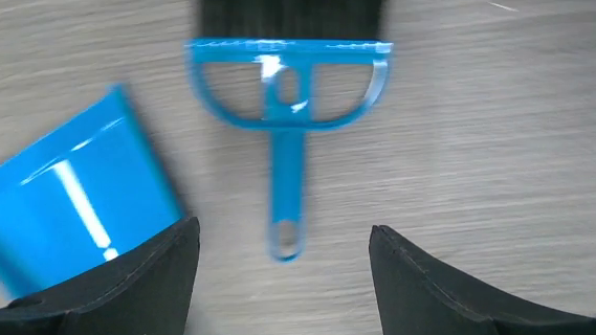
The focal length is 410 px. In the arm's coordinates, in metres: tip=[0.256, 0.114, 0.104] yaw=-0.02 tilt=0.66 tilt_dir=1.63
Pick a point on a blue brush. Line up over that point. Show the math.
Blue brush: pixel (300, 23)
Going straight down, the gripper lands at: (294, 180)
Offset right in the picture ≈ 0.002 m
Offset up in the picture ≈ 0.086 m
Picture right, in the arm's axes = (cos(yaw), sin(yaw)) = (cos(-0.02), sin(-0.02)) = (1.000, -0.020)
Picture up, in the arm's axes = (-sin(yaw), cos(yaw)) = (0.020, 1.000)
Move = offset right * picture right + offset up * picture up = 0.002 * (1.000, -0.020) + 0.086 * (0.020, 1.000) = (0.004, 0.086) m
Target = tip + move = (0.256, 0.114) + (0.004, 0.086) = (0.260, 0.200) m
Length of the move = sqrt(0.004^2 + 0.086^2) = 0.086 m
Lined up already (within 0.02 m)? 0.086 >= 0.02, so no
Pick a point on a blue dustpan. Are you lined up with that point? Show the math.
Blue dustpan: pixel (81, 198)
Going straight down, the gripper lands at: (294, 180)
Offset right in the picture ≈ -0.128 m
Offset up in the picture ≈ -0.013 m
Picture right, in the arm's axes = (cos(yaw), sin(yaw)) = (cos(-0.02), sin(-0.02)) = (1.000, -0.020)
Picture up, in the arm's axes = (-sin(yaw), cos(yaw)) = (0.020, 1.000)
Move = offset right * picture right + offset up * picture up = -0.128 * (1.000, -0.020) + (-0.013) * (0.020, 1.000) = (-0.128, -0.010) m
Target = tip + move = (0.256, 0.114) + (-0.128, -0.010) = (0.128, 0.104) m
Length of the move = sqrt((-0.128)^2 + (-0.010)^2) = 0.128 m
Lined up (within 0.02 m)? 0.128 >= 0.02, so no
